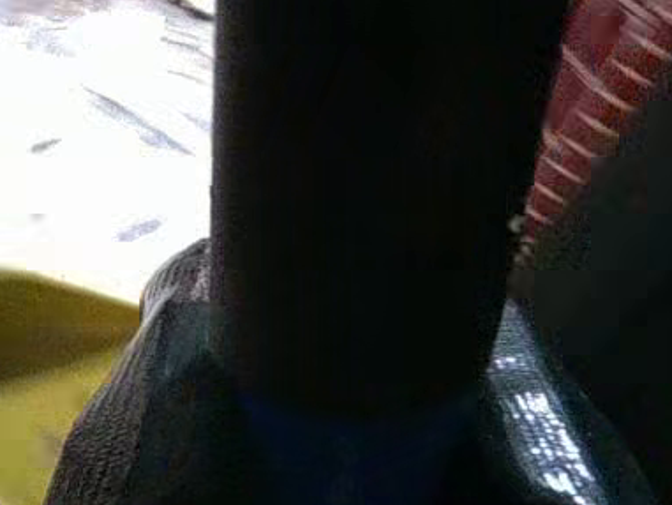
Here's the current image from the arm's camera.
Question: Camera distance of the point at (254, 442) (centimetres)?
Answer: The camera is 6.2 centimetres from the point at (254, 442).

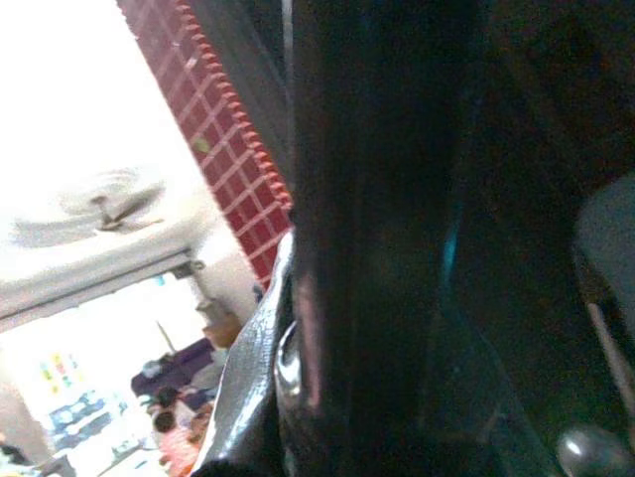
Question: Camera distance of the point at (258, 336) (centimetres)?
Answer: The camera is 6.7 centimetres from the point at (258, 336).

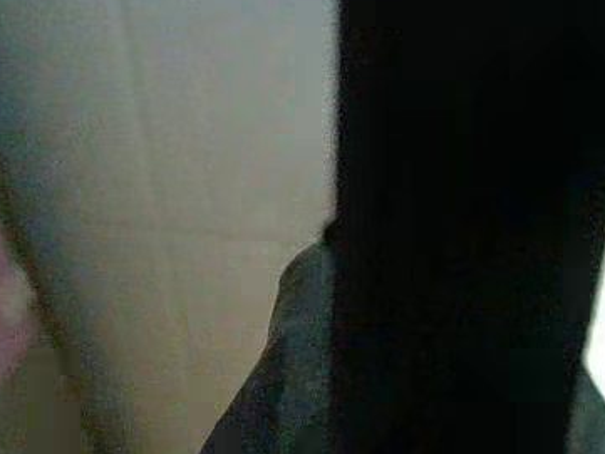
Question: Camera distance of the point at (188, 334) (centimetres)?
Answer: The camera is 71.4 centimetres from the point at (188, 334).

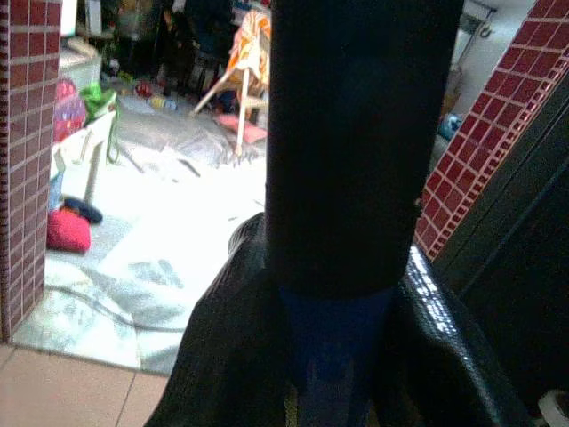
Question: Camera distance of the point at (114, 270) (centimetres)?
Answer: The camera is 119.9 centimetres from the point at (114, 270).

